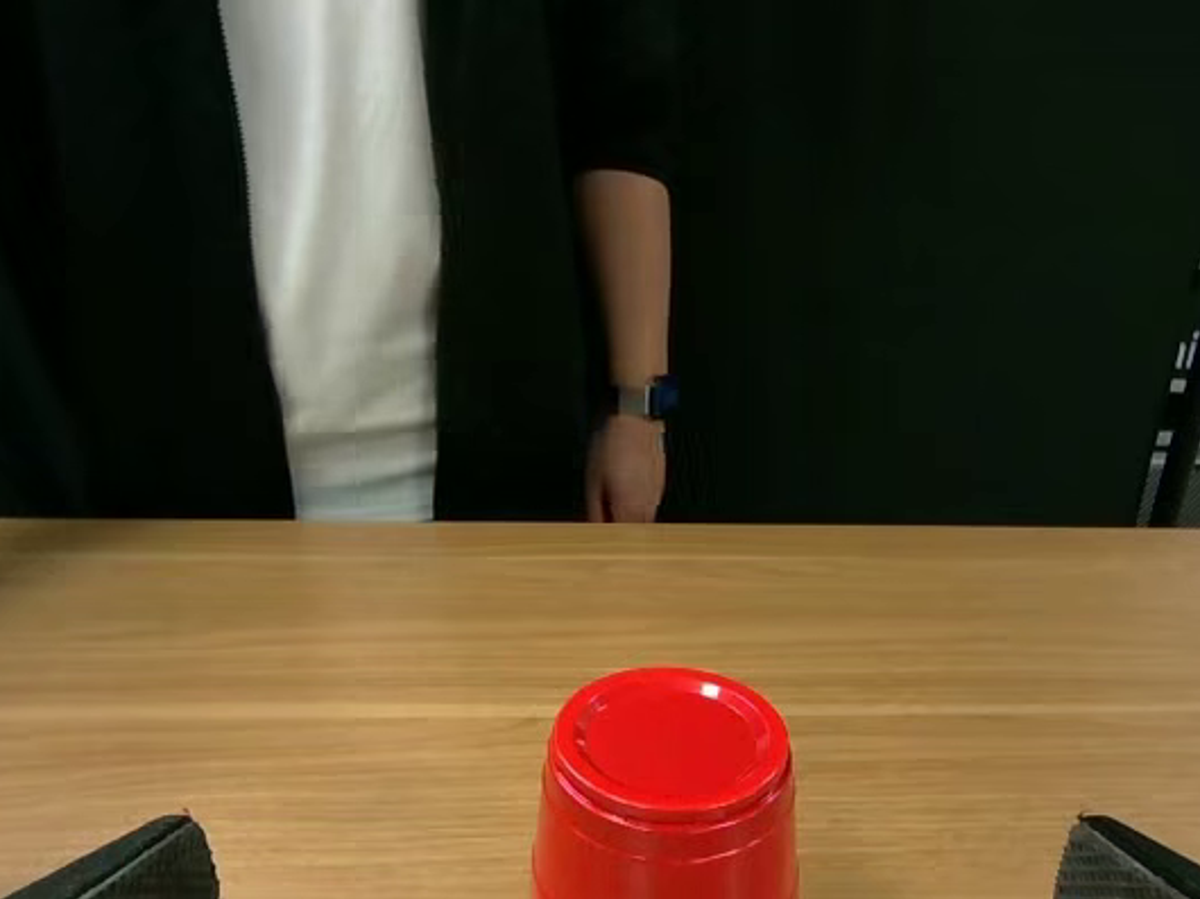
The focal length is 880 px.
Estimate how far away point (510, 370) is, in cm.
65.3
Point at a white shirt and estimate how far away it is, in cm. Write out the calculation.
Pixel: (324, 66)
Edges: (256, 264), (438, 246)
Apparent size = √((438 - 256)² + (264 - 246)²) = 183 px
Actual size ≈ 12.5 cm
Distance from the camera = focal length × actual size / apparent size = 880 × 12.5 / 183 = 60.1 cm
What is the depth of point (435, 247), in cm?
62.2
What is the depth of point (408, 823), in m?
0.355
